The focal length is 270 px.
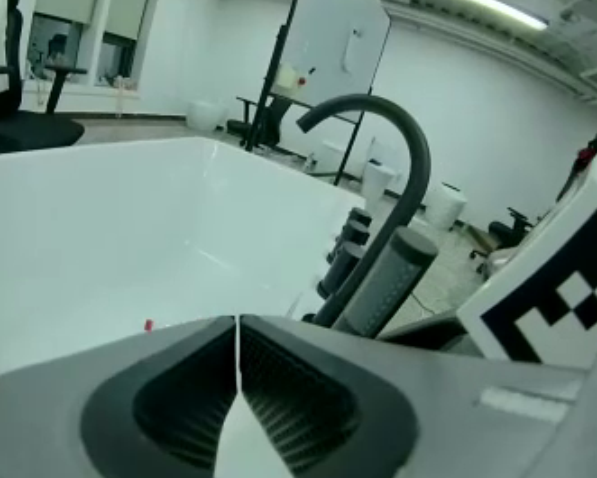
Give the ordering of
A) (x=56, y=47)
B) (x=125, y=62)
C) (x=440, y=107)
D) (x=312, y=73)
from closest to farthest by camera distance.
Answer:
(x=312, y=73) < (x=56, y=47) < (x=125, y=62) < (x=440, y=107)

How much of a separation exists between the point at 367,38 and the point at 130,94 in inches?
123.91

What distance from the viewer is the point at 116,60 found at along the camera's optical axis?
2.64m

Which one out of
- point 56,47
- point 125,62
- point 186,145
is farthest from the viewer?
point 125,62

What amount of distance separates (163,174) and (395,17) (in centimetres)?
399.4

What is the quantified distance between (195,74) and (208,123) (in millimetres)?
1030

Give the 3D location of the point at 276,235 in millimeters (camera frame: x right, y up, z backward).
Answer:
(-83, 13, -1084)

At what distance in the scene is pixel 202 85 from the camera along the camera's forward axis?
158.31 inches

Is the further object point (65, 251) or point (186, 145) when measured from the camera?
point (186, 145)

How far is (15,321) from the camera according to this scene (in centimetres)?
45.8

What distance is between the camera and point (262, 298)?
1.03 m

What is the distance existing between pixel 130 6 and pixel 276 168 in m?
3.56

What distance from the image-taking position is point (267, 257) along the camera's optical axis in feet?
3.60

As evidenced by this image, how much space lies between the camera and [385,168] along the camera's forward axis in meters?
3.62

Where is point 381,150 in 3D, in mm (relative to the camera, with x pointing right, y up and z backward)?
(1244, 1248, -3893)

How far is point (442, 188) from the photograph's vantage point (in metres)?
3.52

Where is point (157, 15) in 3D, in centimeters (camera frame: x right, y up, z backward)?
(-179.3, 303.7, -258.7)

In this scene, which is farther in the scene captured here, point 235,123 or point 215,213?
point 235,123

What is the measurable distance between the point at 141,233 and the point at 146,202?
0.11m

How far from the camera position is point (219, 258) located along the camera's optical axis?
3.674 ft

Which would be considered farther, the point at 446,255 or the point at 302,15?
the point at 446,255

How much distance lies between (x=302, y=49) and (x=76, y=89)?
288.9cm

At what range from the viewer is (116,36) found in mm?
2375
